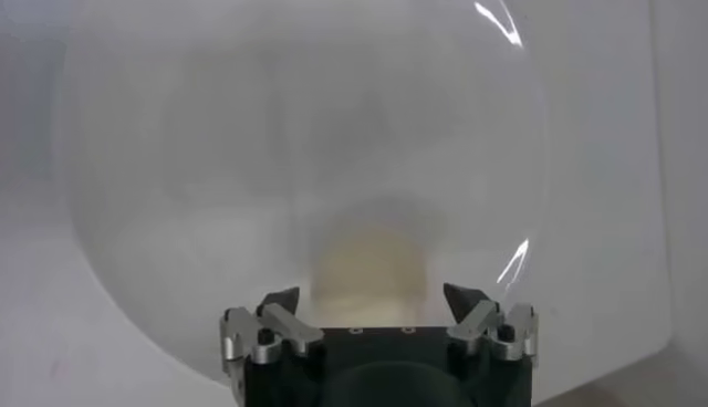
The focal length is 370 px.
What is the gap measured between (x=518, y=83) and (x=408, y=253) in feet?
0.529

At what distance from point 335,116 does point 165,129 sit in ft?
0.344

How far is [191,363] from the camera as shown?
0.732ft

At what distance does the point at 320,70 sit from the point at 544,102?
0.629 feet

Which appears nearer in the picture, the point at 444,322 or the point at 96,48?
the point at 96,48

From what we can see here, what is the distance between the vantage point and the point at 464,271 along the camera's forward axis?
0.285 metres

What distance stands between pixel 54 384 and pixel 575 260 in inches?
15.32

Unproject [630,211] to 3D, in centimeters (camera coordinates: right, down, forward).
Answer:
(26.1, 0.1, 34.4)

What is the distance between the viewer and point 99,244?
20.6 centimetres

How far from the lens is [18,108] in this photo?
0.193 meters

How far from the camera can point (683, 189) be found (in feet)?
1.109

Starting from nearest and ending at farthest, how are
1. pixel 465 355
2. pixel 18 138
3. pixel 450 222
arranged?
pixel 465 355
pixel 18 138
pixel 450 222

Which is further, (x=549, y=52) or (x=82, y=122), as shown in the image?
(x=549, y=52)

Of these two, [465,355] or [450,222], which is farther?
[450,222]

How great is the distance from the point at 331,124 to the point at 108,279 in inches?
6.44

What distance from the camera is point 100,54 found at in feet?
0.661

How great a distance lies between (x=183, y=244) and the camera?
0.220 meters

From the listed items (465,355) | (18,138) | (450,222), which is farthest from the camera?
(450,222)

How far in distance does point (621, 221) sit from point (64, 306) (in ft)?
1.439

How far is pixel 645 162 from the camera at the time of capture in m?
0.347

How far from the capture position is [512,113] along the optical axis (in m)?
0.288

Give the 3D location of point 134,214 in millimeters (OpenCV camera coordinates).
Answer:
(-130, 2, 211)

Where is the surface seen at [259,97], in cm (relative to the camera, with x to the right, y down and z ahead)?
(-6.1, -7.1, 22.9)
